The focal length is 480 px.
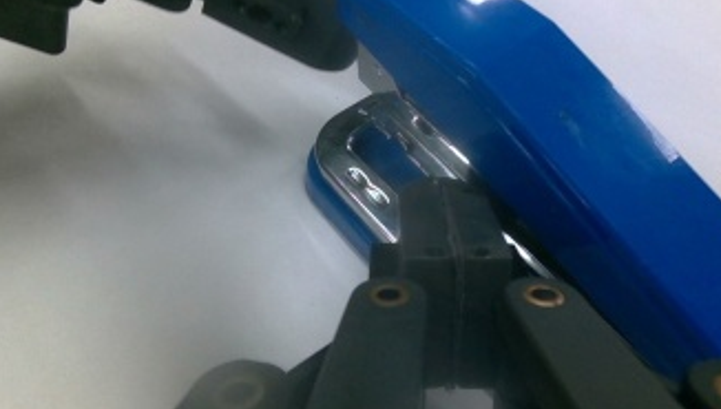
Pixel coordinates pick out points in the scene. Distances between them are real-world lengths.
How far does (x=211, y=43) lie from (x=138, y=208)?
0.075 metres

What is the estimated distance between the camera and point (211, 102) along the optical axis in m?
0.164

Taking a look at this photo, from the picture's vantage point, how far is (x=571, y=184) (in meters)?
0.076

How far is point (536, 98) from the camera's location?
8.0 cm

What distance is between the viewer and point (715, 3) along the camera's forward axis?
176mm

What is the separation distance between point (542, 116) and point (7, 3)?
10.8 cm

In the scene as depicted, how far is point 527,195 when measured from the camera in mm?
80

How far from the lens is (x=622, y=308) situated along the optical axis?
75 millimetres

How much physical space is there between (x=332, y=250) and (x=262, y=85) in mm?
71

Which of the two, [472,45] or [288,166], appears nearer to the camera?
[472,45]

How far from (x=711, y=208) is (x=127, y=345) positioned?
0.124 metres

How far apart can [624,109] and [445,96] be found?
31 millimetres

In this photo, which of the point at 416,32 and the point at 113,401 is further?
the point at 113,401

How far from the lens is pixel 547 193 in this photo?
7.9 cm

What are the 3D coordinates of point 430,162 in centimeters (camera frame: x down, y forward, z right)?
(-0.9, 10.4, 1.5)

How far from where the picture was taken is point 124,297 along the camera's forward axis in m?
0.125

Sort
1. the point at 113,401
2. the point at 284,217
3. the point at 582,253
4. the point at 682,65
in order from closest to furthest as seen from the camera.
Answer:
1. the point at 582,253
2. the point at 113,401
3. the point at 284,217
4. the point at 682,65

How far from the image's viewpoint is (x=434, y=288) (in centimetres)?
6.5

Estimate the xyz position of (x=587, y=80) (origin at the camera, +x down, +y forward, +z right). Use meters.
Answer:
(-0.022, 0.081, 0.040)

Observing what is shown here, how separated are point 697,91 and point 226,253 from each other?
0.512 ft

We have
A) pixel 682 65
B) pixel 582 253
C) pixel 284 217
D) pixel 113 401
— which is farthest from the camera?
pixel 682 65

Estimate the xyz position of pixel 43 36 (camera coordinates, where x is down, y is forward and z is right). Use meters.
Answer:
(-0.038, 0.112, -0.072)

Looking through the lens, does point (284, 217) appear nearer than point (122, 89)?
Yes
